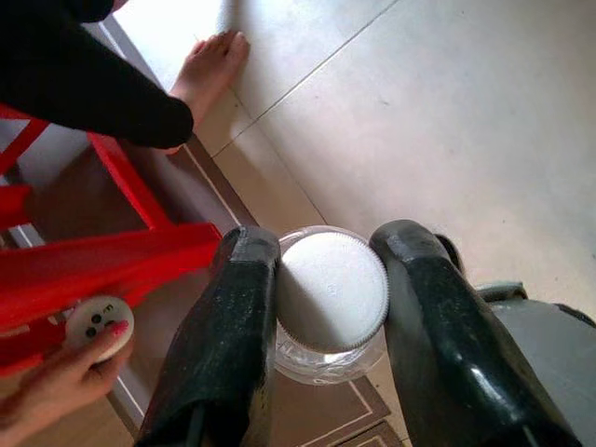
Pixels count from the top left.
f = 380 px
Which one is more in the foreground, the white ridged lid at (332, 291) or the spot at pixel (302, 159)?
white ridged lid at (332, 291)
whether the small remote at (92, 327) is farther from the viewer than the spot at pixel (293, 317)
Yes.
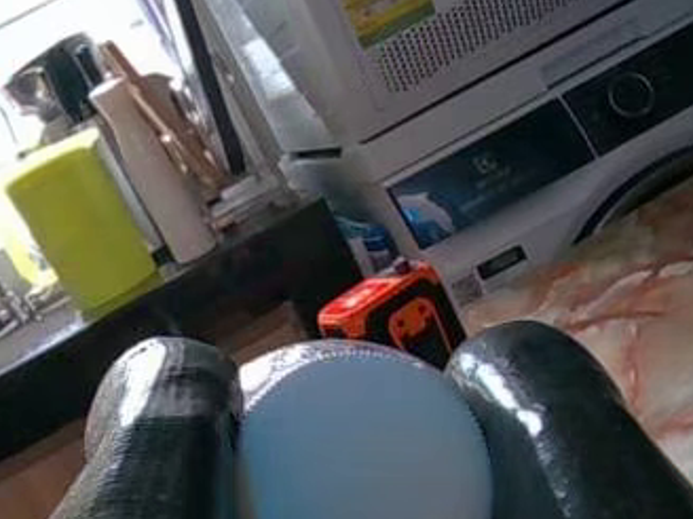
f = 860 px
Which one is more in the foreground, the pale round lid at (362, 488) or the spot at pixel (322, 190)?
pale round lid at (362, 488)
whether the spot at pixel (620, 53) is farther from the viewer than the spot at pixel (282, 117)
No.
